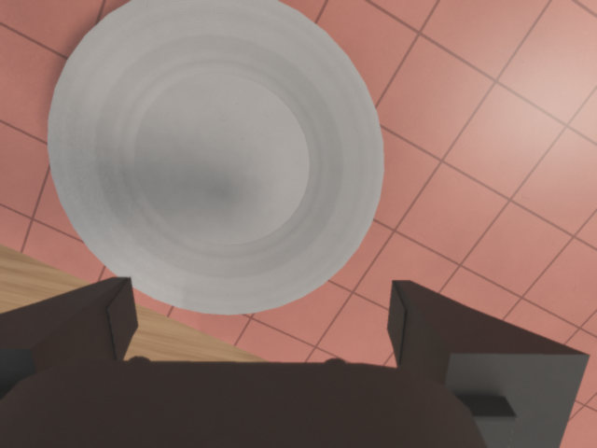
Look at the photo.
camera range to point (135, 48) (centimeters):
17.1
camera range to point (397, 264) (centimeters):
22.1
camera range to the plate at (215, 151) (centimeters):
19.6
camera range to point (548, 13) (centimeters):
17.7
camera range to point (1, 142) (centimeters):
19.9
